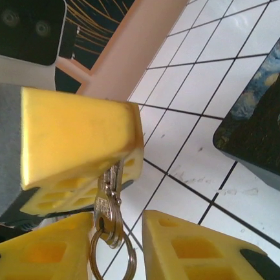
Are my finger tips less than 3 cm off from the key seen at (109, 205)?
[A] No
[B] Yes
B

